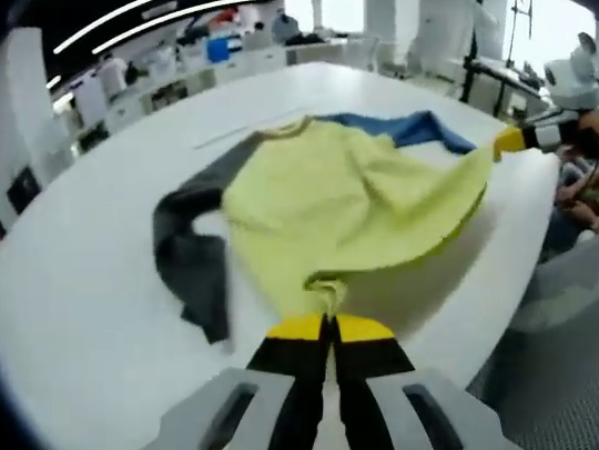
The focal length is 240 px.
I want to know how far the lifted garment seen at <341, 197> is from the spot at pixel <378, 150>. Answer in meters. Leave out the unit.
0.120
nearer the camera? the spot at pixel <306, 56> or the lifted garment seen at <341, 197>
lifted garment seen at <341, 197>
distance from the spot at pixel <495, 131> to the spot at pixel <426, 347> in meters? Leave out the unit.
0.562
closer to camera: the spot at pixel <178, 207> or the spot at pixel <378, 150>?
spot at pixel <178, 207>
